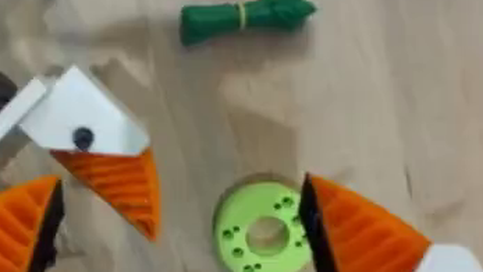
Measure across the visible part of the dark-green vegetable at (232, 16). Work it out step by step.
Actual size ≈ 10.7 cm
Edges: (179, 24), (313, 5)
Size in pixels = √((313 − 179)² + (24 − 5)²) = 135 px
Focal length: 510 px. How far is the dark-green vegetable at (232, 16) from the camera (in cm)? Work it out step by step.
Distance from the camera = focal length × actual size / size in pixels = 510 × 10.7 / 135 = 40.4 cm
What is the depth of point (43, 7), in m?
0.42
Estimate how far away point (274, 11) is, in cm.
40.6
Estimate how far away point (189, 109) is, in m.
0.45
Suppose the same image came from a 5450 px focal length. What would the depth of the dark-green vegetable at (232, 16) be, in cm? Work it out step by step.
Distance from the camera = focal length × actual size / size in pixels = 5450 × 10.7 / 135 = 432.0 cm
